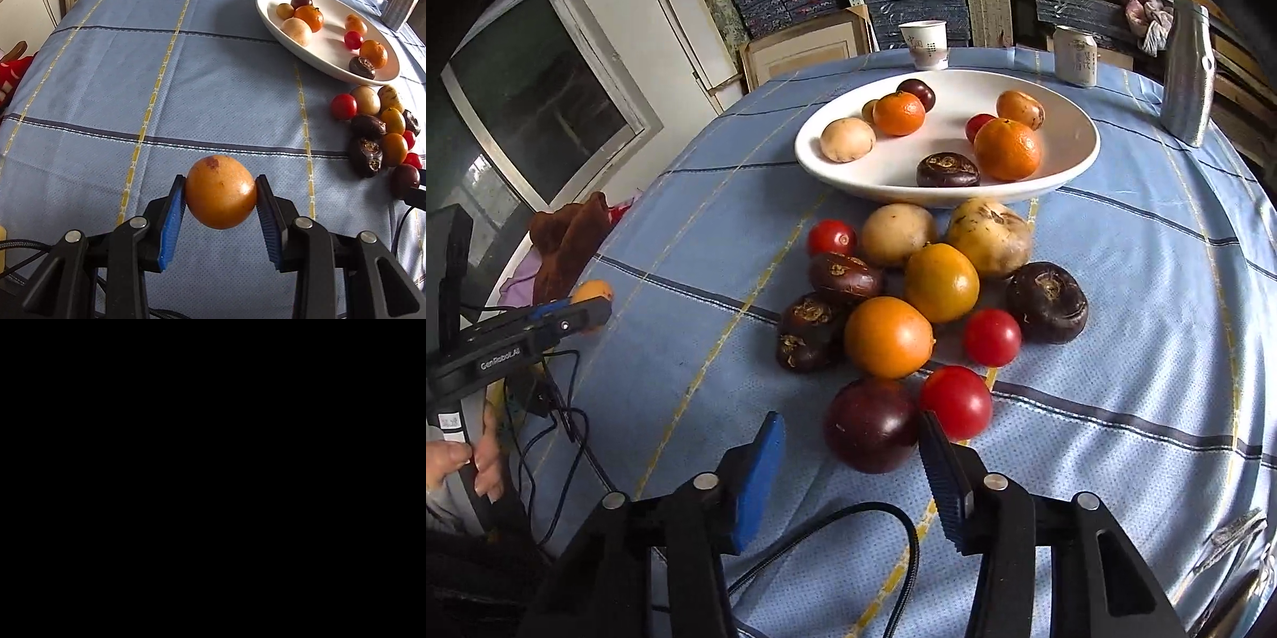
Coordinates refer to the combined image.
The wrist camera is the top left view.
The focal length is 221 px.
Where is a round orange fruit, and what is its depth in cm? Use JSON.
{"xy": [220, 197], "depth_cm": 10.0}
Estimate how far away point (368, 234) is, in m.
0.06
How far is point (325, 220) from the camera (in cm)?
16.6
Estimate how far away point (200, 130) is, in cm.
20.2
